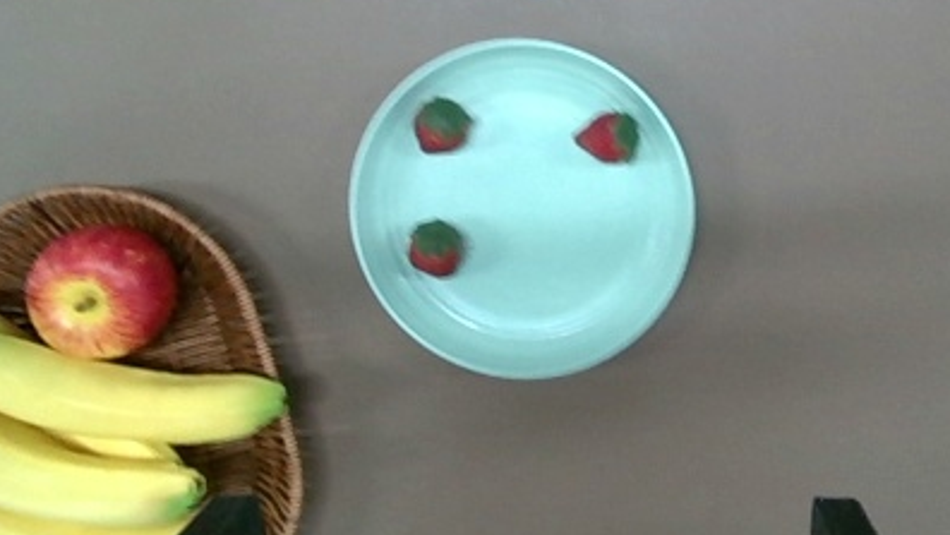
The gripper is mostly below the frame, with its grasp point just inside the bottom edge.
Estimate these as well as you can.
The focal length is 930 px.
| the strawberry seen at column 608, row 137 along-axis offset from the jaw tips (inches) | 14 |
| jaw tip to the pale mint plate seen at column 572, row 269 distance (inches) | 16 |
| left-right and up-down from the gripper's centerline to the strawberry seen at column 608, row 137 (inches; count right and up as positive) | 1, 2 |
